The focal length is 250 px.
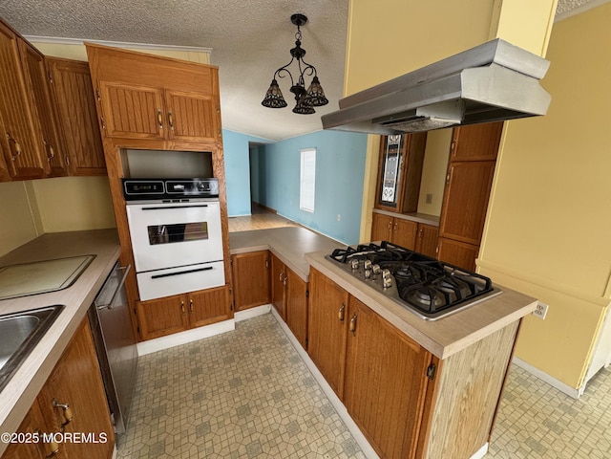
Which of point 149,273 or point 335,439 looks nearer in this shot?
point 335,439

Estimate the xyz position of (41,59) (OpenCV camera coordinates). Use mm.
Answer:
(-1654, -1062, 1553)

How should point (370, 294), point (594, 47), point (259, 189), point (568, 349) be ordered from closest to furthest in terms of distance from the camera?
point (370, 294) → point (594, 47) → point (568, 349) → point (259, 189)

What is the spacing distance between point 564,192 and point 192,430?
267 centimetres

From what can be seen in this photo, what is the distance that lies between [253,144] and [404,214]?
22.8 feet

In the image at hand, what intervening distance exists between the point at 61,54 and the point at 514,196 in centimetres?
344

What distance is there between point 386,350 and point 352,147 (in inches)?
157

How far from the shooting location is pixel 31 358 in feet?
2.37

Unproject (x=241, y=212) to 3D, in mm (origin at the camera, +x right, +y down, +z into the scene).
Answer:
(-1916, -497, 7367)

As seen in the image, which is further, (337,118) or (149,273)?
(149,273)

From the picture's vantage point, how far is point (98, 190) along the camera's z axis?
6.90 feet

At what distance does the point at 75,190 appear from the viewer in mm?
2043

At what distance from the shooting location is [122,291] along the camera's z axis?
166 cm

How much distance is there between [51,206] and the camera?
2012 millimetres

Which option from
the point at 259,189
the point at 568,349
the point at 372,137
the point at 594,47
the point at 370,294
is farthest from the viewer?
the point at 259,189

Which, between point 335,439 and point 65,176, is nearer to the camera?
point 335,439

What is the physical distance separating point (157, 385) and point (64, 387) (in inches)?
41.4

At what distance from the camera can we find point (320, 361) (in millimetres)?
1661

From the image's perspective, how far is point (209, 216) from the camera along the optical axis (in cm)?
198

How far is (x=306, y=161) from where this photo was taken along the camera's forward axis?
606 centimetres

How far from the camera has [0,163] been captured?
112 centimetres

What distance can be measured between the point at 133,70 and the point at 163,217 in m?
0.98

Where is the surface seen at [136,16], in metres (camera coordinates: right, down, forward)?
(-1.07, -1.35, 1.57)
